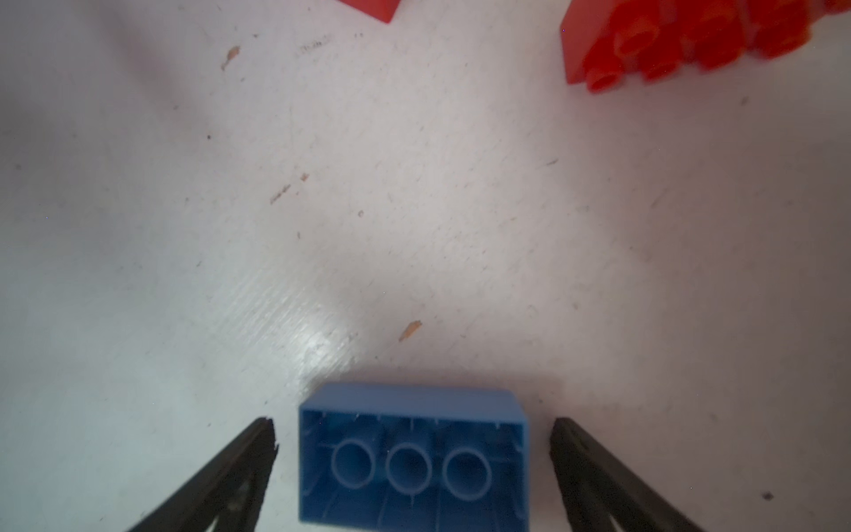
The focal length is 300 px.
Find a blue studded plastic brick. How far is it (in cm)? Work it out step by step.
Pixel: (415, 457)
Endpoints: (299, 457), (528, 457)
Apparent span = 528 - 299 = 229 px
Actual span ≈ 6.5 cm
Depth = focal length · actual span / apparent span = 300 · 6.5 / 229 = 8.5 cm
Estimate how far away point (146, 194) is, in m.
0.12
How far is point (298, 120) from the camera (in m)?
0.11
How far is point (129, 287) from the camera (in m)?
0.12
